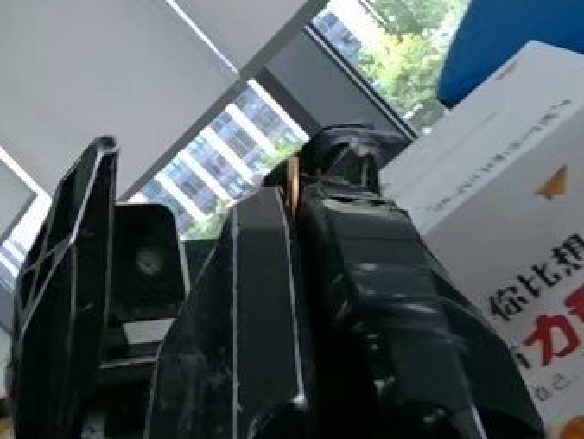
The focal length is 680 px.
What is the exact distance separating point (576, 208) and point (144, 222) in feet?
0.47

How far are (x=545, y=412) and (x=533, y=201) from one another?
81 millimetres

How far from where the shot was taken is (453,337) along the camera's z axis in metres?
0.06

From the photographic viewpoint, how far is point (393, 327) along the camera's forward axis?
0.206 feet

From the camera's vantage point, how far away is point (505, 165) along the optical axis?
0.24 metres

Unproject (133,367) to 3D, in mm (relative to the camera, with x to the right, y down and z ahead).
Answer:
(-35, 32, 148)

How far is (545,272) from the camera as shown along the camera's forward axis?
246 millimetres

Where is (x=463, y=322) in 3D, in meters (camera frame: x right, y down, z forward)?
(0.016, 0.009, 0.065)

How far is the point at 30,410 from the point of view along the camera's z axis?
13.5cm

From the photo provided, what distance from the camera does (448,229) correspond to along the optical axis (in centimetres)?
24.8

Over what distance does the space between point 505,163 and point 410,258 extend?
0.18 metres

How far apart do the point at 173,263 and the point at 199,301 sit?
0.13 metres

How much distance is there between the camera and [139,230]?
194mm

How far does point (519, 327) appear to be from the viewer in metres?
0.26

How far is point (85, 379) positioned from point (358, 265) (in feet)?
0.26

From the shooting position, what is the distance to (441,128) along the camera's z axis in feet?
1.11

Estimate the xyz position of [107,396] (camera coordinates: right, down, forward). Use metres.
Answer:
(-0.039, 0.037, 0.143)

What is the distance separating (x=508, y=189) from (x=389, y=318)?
0.19 m
